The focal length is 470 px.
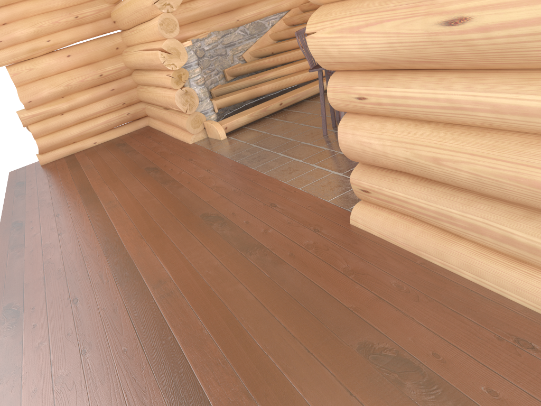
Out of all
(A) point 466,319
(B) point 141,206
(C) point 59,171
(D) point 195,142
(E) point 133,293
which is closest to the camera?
(A) point 466,319

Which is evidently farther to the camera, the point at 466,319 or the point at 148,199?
the point at 148,199

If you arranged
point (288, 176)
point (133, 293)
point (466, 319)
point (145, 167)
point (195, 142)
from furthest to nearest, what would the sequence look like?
point (195, 142)
point (145, 167)
point (288, 176)
point (133, 293)
point (466, 319)

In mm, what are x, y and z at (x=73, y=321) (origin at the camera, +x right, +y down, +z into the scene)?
(-1513, 908, 3603)

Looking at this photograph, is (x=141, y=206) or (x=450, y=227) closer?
(x=450, y=227)

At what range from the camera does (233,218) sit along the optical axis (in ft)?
14.8

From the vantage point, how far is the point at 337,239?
3.60m

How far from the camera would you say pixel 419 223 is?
10.4 ft

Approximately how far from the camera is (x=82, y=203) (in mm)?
6356

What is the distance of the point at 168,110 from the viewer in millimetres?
8641

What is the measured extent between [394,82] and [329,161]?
93.5 inches

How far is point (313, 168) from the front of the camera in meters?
5.11

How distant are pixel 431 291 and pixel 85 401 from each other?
2122 millimetres

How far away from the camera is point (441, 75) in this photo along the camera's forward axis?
250 cm

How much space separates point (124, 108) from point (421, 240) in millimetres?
8411

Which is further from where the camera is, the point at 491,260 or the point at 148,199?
the point at 148,199

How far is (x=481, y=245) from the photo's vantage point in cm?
275

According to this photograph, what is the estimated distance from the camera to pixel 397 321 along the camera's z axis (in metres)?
2.61

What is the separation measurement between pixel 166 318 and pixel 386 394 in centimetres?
167

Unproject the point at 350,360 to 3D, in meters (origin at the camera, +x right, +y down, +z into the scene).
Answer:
(0.42, 0.82, 2.45)

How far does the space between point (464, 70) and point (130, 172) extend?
5647 mm

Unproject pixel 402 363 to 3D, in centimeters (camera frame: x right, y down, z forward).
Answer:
(66, 80, 233)

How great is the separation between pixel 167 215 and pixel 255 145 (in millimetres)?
1992
